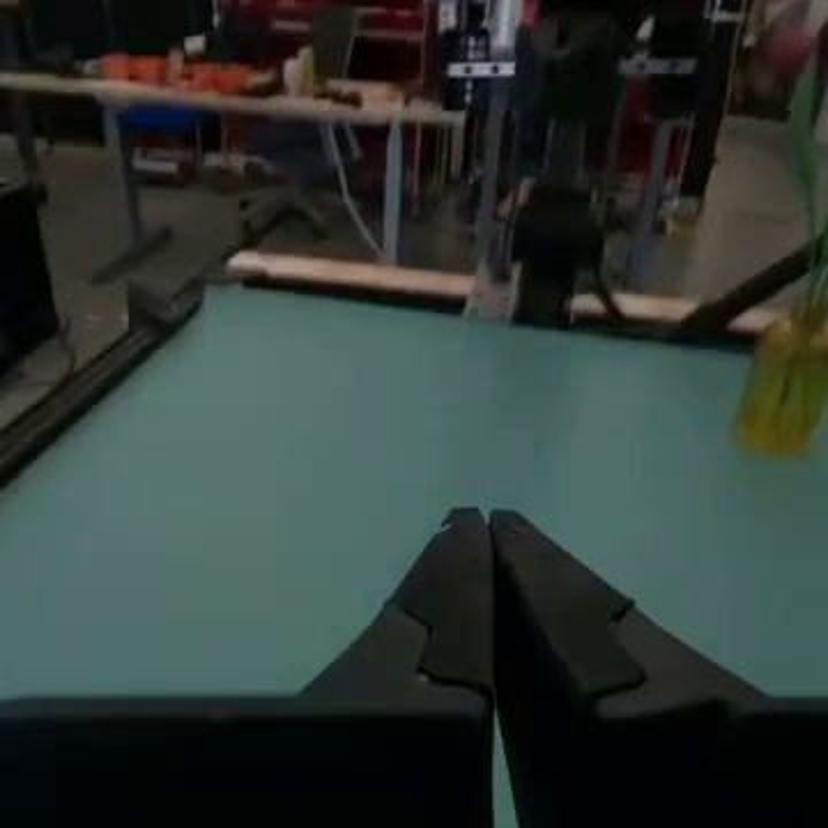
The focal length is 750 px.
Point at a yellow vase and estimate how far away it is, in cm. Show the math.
Location: (799, 348)
Edge pixels: (769, 454), (812, 307)
Size in the image = √((812 - 769)² + (454 - 307)²) = 153 px
True size ≈ 12.5 cm
Depth = focal length · true size / size in the image = 750 · 12.5 / 153 = 61.3 cm
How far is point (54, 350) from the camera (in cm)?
261.5
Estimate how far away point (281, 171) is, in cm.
381.2
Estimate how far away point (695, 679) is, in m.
0.060
